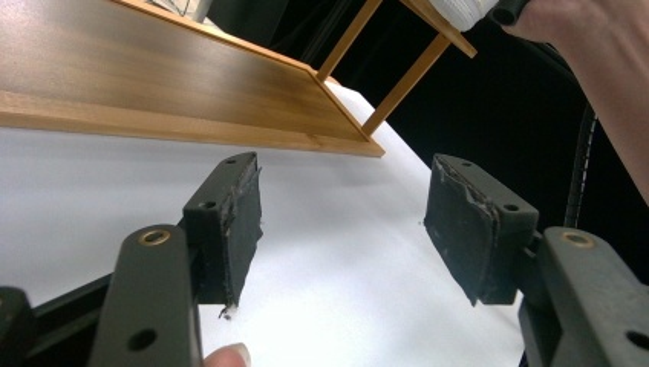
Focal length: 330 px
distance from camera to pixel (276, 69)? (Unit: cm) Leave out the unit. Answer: 49.6
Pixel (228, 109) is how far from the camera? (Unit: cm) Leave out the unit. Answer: 33.2
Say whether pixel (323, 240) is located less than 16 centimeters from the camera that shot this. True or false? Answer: False.
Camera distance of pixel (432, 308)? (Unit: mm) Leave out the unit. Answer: 309
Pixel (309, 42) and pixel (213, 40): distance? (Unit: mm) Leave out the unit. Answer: 1348
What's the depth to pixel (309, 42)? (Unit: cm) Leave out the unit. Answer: 166.9
